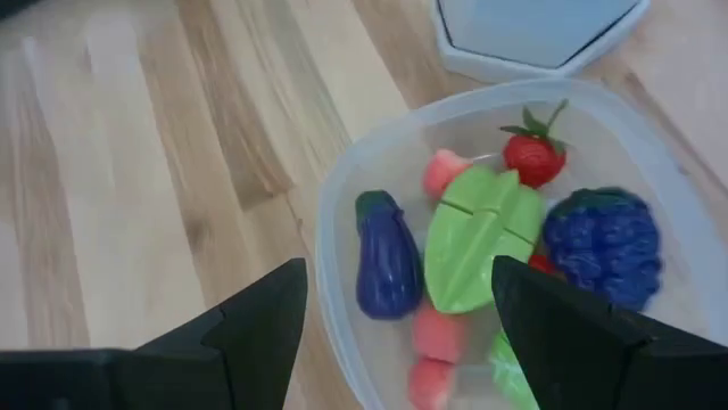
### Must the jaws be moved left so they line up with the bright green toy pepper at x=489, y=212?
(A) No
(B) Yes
A

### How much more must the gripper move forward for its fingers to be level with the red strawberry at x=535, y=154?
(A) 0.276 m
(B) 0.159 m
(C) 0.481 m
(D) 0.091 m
D

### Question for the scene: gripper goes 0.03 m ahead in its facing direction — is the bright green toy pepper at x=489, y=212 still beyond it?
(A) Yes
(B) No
A

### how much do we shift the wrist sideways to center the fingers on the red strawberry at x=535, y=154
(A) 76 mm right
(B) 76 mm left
A

